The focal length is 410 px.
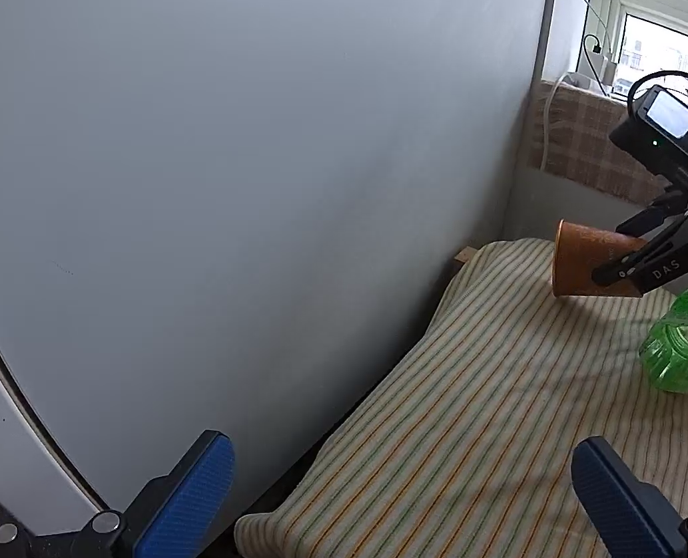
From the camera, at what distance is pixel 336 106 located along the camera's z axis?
220mm

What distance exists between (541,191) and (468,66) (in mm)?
277

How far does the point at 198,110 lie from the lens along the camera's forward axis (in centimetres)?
15.5

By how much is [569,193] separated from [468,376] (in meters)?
0.39

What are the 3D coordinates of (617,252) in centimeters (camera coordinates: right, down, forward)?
(22.2, -2.7, 28.4)

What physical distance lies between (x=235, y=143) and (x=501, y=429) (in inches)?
8.29

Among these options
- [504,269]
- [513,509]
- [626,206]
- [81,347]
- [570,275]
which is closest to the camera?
[81,347]

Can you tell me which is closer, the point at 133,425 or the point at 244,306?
the point at 133,425

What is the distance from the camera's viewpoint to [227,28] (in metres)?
0.15

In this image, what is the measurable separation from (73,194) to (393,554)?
0.657ft

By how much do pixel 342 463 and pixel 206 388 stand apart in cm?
8.7

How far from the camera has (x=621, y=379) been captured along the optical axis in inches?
9.80

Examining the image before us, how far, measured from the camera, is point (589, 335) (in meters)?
0.29

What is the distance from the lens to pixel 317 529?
171mm

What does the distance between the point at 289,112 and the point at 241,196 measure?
4.9 cm

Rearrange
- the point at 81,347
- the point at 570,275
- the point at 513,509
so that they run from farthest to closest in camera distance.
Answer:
the point at 570,275
the point at 513,509
the point at 81,347

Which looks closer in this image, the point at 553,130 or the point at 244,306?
the point at 244,306

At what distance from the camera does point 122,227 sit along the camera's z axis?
0.15 m

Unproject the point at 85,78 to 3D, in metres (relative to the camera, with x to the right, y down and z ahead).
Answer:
(-0.092, -0.072, 0.110)

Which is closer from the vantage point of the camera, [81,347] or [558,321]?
[81,347]

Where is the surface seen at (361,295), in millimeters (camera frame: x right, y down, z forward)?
(14, 13, 325)

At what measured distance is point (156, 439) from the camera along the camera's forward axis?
197 millimetres

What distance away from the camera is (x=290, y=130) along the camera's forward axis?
0.20 meters
